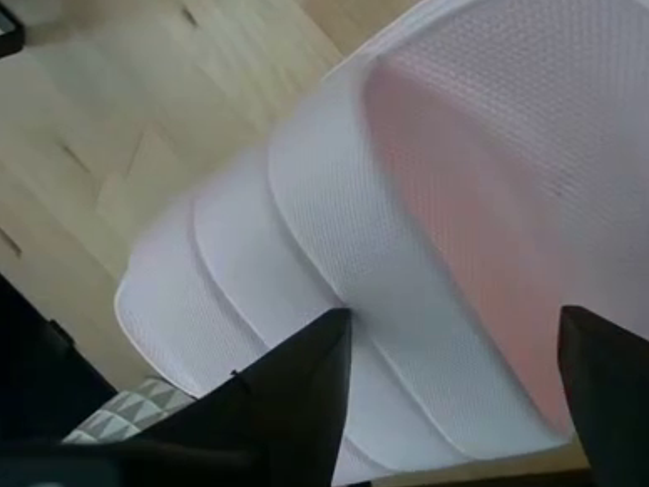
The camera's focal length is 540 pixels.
Input: Which vertical adjustment, up or down in the camera picture, aims the jaws straight at the footbed seen at (447, 370)?
Output: down
Input: How far off is the footbed seen at (447, 370) from whoever took this picture (m)?
Output: 0.119
